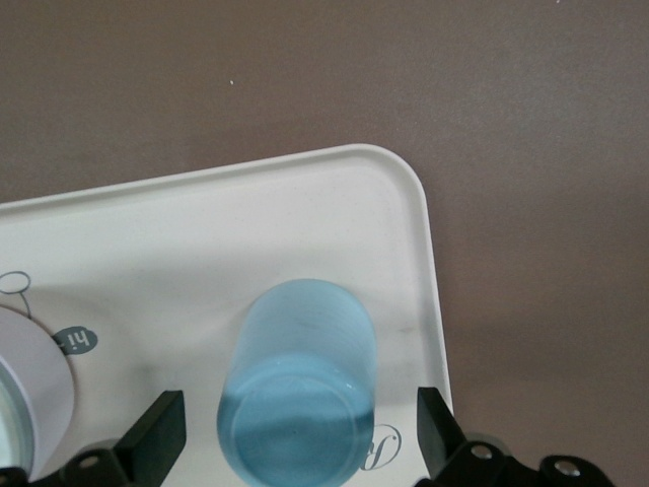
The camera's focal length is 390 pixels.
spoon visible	No.
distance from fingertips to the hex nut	Hex nut not visible.
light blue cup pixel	x=298, y=386
